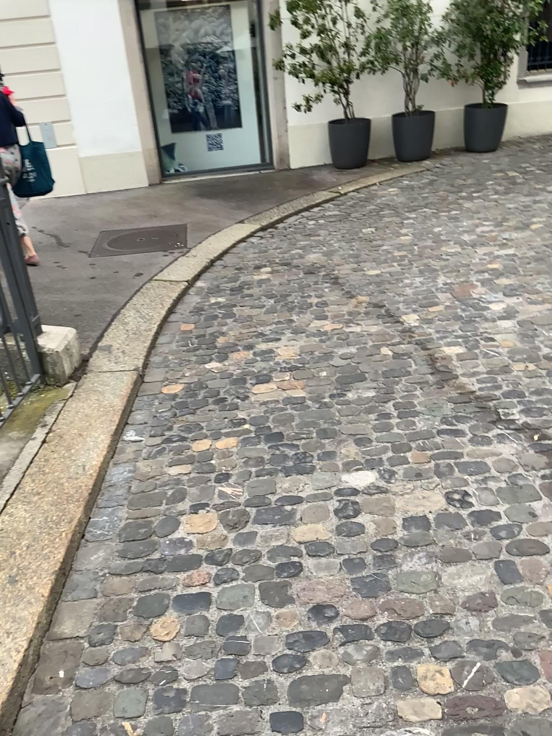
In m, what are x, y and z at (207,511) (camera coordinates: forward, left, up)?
(2.27, 0.25, -0.56)

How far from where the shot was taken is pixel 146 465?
258cm

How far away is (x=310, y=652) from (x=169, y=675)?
391mm

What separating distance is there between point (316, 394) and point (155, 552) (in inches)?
45.7

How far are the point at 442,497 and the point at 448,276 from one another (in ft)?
7.68

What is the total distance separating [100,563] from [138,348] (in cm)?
171

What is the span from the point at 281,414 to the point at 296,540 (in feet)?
2.73

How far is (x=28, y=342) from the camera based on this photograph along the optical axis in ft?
9.86

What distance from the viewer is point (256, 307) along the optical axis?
4.08 metres

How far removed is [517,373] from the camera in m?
3.00

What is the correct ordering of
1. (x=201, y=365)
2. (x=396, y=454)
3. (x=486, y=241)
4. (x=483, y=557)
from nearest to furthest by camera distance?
(x=483, y=557), (x=396, y=454), (x=201, y=365), (x=486, y=241)

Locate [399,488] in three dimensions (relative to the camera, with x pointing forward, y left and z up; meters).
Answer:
(2.27, -0.46, -0.48)

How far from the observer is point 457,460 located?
2389 millimetres

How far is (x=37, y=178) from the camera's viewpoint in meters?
3.05

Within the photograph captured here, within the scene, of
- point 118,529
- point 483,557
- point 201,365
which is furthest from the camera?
point 201,365

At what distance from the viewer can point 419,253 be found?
15.2 ft

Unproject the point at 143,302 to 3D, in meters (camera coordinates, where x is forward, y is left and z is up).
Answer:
(4.28, 0.91, 0.41)

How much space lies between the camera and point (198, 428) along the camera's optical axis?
2799mm

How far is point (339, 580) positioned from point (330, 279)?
2855mm

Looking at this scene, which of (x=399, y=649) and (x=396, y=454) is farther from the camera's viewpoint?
(x=396, y=454)

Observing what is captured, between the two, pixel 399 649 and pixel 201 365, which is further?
pixel 201 365

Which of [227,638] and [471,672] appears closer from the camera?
[471,672]

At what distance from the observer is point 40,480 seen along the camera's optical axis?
8.00ft
